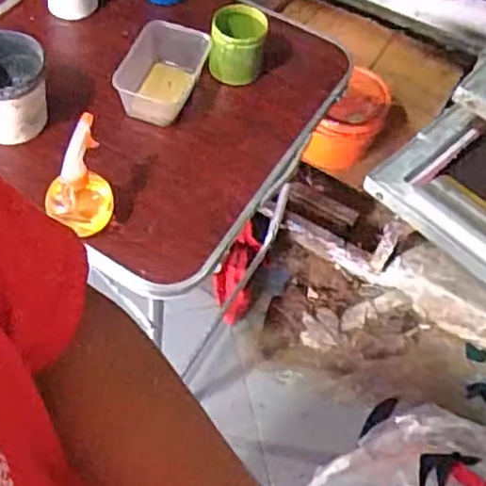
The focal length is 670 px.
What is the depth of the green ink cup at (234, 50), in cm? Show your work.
Endpoints: (238, 3), (238, 86)
True size ~ 13.8 cm
Size in the image = 86 - 3 = 83 px
Depth = focal length * true size / size in the image = 670 * 13.8 / 83 = 111.4 cm
